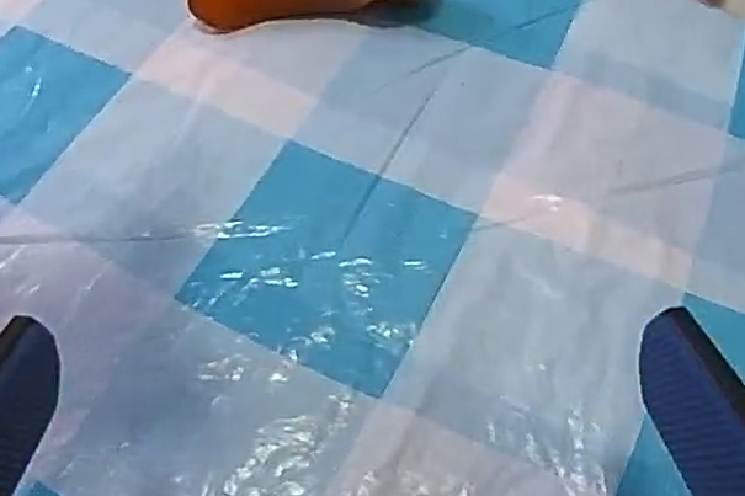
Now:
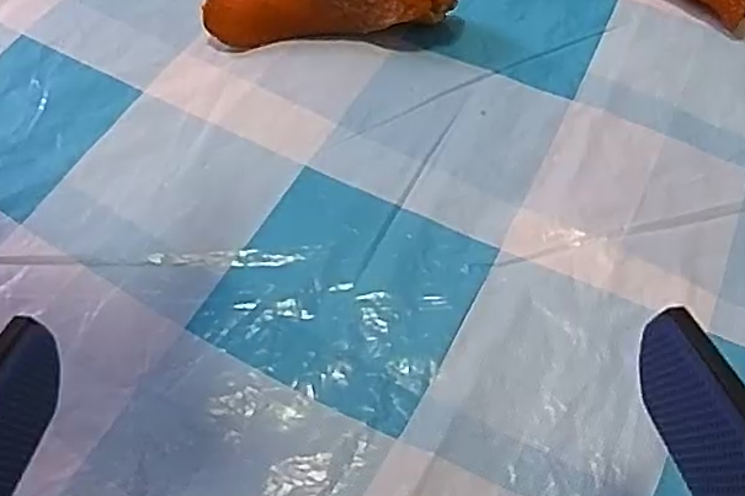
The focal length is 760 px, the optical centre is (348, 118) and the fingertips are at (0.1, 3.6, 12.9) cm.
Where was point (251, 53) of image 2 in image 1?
[236, 34]
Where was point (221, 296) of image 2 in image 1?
[208, 266]
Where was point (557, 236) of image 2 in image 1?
[535, 202]
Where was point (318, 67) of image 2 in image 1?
[300, 45]
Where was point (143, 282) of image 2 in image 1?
[135, 256]
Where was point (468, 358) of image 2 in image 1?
[448, 320]
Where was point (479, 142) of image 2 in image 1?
[459, 112]
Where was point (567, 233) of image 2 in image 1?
[544, 198]
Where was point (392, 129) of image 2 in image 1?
[373, 103]
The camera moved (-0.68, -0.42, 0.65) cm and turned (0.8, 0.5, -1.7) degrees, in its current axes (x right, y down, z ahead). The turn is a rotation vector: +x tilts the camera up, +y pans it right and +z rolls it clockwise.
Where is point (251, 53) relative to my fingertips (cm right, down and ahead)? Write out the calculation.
In image 1: (236, 34)
Lens distortion: small
Without the rotation = (236, 34) rotated by (-0.8, -0.5, 1.7) degrees = (232, 41)
Shift in x = 232 - 251 = -19 px
Pixels from centre = 232 - 348 = -116 px
Depth = (focal length · move right - pixels from centre · move ahead) / shift = (760 · (-0.68) - (-116) · 0.65) / (-19) = (-516.8 - (-75.4)) / (-19) = -441.4 / (-19) = 23.2 cm
Right of the camera = (x - centre x) · depth / focal length = (251 - 348) · 23.2 / 760 = -3.0 cm
Down from the camera = (y - centre y) · depth / focal length = (53 - 118) · 23.2 / 760 = -2.0 cm
Offset = (right, down, depth) - fingertips = (-3.0, -2.0, 23.2) - (0.1, 3.6, 12.9) = (-3.1, -5.6, 10.3) cm
Is that point where the fingertips would close? no
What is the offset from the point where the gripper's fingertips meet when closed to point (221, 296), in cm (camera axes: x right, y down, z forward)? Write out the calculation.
In image 1: (208, 266)
Lens distortion: small
Without the rotation = (208, 266) rotated by (-0.8, -0.5, 1.7) degrees = (196, 273)
Shift in x = 196 - 221 = -25 px
Pixels from centre = 196 - 348 = -152 px
Depth = (focal length · move right - pixels from centre · move ahead) / shift = (760 · (-0.68) - (-152) · 0.65) / (-25) = (-516.8 - (-98.8)) / (-25) = -418 / (-25) = 16.7 cm
Right of the camera = (x - centre x) · depth / focal length = (221 - 348) · 16.7 / 760 = -2.8 cm
Down from the camera = (y - centre y) · depth / focal length = (296 - 118) · 16.7 / 760 = 3.9 cm
Offset = (right, down, depth) - fingertips = (-2.8, 3.9, 16.7) - (0.1, 3.6, 12.9) = (-2.9, 0.3, 3.8) cm
Is that point where the fingertips would close? no
